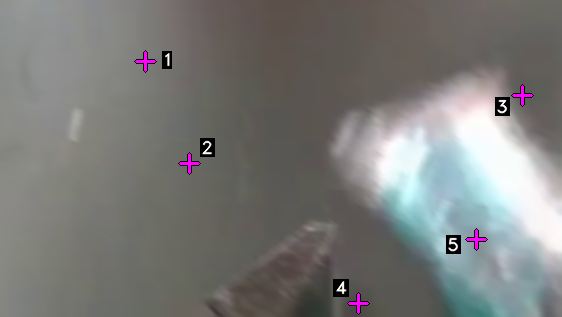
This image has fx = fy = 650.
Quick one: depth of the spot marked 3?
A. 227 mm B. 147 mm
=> B
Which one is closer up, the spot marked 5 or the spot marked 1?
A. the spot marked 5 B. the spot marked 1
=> A
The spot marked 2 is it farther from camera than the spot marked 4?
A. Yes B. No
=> A
